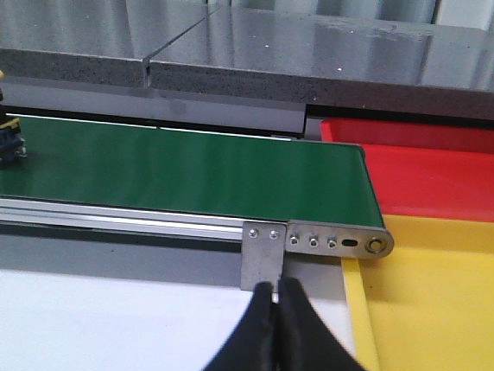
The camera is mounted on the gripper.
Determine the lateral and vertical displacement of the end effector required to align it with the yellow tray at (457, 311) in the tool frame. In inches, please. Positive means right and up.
5.6, -5.3
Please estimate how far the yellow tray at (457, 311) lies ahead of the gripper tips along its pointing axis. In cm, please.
19.3
